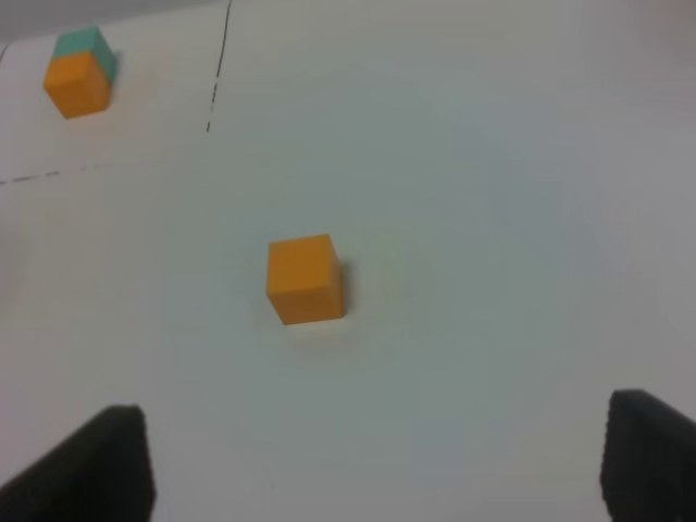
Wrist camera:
Q: Is the distance from the camera to the spot at pixel (460, 26) greater than the distance to the spot at pixel (616, 296)?
[A] Yes [B] No
A: [A] Yes
Q: Work out how far the spot at pixel (445, 19) is from the camera's viewpoint.
[A] 125.8 cm [B] 553.3 cm [C] 263.8 cm [D] 60.0 cm
A: [D] 60.0 cm
Q: the camera and the spot at pixel (554, 327) more than 60 cm apart?
[A] Yes [B] No
A: [B] No
Q: Am I right that the spot at pixel (281, 128) is closer to the camera than the spot at pixel (312, 390), or not?
[A] No [B] Yes
A: [A] No
Q: Give an estimate of the distance between the spot at pixel (281, 128) and the spot at pixel (445, 19).
[A] 18.7 cm [B] 10.6 cm
A: [A] 18.7 cm
Q: Checking: how far is the spot at pixel (282, 264) from my camera right now?
[A] 41.4 cm [B] 72.4 cm [C] 23.6 cm
A: [A] 41.4 cm
Q: Distance between the spot at pixel (312, 390) and the spot at pixel (616, 296) please
[A] 8.9 cm [B] 4.1 cm [C] 19.4 cm
A: [C] 19.4 cm
